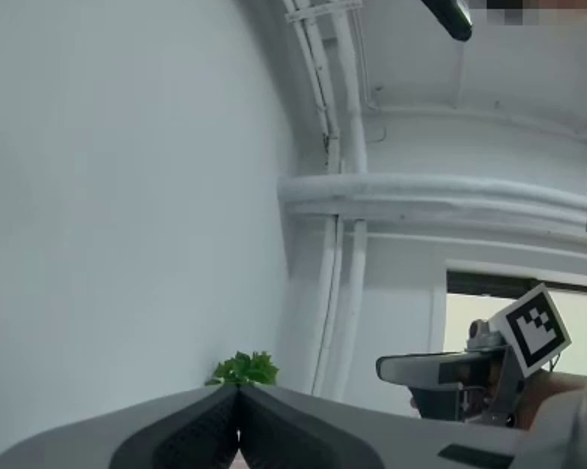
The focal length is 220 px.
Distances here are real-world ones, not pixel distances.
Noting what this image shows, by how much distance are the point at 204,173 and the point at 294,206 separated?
914 millimetres

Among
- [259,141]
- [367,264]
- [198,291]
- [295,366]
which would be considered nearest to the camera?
[198,291]

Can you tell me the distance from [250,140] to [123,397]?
1171 millimetres

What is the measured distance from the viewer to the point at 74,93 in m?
0.31

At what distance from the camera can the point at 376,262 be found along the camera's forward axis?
1657 mm

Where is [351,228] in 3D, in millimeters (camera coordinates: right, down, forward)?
(419, -47, 1686)

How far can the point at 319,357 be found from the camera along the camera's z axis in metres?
1.29

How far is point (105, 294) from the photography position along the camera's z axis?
37.7 cm

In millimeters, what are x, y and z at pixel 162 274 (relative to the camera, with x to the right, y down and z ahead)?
(-362, 107, 550)

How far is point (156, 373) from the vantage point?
1.609 ft

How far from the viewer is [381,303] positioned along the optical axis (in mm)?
1525

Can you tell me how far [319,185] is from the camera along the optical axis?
56.03 inches

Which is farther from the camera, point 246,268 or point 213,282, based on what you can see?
point 246,268

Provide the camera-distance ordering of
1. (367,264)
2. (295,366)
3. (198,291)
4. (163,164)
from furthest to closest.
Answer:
1. (367,264)
2. (295,366)
3. (198,291)
4. (163,164)

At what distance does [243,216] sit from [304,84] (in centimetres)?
154.8

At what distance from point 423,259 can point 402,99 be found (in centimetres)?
149.3

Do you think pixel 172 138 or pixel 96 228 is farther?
pixel 172 138

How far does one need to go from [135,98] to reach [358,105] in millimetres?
1581

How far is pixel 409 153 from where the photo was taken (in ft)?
5.79

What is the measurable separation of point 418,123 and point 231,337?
2.21m

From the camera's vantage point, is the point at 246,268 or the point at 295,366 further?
the point at 295,366

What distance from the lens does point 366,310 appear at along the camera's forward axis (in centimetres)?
151.8

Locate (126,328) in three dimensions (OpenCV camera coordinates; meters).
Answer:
(-0.402, 0.225, 0.418)
